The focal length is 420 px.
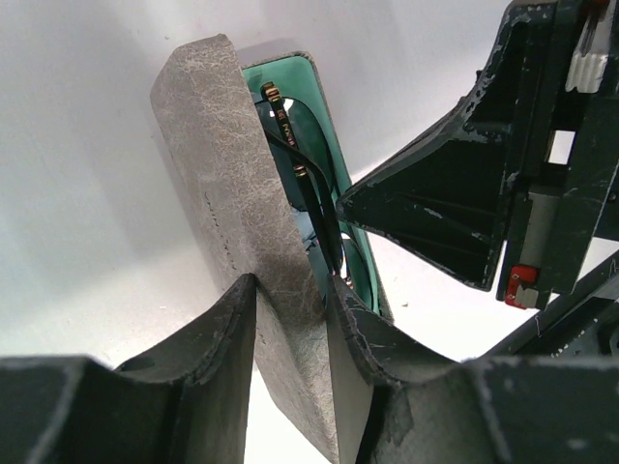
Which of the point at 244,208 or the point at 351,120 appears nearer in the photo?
the point at 244,208

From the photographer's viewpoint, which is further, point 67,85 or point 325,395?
point 67,85

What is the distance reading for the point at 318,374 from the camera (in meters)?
0.145

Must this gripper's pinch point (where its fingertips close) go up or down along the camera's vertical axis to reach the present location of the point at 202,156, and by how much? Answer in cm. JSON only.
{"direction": "up", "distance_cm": 4.4}

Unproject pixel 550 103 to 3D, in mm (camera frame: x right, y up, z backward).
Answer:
(66, 35, -115)

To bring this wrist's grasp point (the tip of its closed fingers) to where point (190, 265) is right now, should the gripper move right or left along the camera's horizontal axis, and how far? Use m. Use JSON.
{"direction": "left", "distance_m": 0.052}

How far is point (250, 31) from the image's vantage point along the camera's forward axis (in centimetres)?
21.0

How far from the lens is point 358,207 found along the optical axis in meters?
0.194

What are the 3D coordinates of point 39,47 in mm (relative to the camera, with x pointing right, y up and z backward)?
(-114, 78, -171)

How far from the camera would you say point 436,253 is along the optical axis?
0.576ft

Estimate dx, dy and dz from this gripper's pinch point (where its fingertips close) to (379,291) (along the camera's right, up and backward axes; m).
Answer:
(0.048, -0.016, -0.095)

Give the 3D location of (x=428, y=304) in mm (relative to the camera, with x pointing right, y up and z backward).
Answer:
(78, -48, -275)

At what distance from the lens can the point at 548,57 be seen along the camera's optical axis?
110 mm

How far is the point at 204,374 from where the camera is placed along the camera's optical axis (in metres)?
0.064

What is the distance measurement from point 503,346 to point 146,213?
26.7cm

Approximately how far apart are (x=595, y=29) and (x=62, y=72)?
0.629 ft

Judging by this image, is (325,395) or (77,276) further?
(77,276)

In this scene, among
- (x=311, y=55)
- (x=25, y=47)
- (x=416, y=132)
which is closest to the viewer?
(x=25, y=47)

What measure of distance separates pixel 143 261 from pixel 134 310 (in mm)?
24

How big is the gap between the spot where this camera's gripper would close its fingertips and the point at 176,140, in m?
0.073

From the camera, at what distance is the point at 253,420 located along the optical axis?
0.227m

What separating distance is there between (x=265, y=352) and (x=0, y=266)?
118mm

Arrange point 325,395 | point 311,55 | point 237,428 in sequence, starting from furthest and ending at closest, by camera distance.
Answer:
point 311,55, point 325,395, point 237,428

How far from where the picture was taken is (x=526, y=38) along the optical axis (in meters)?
0.112

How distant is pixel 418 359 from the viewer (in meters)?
0.074

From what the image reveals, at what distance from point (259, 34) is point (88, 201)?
0.386 feet
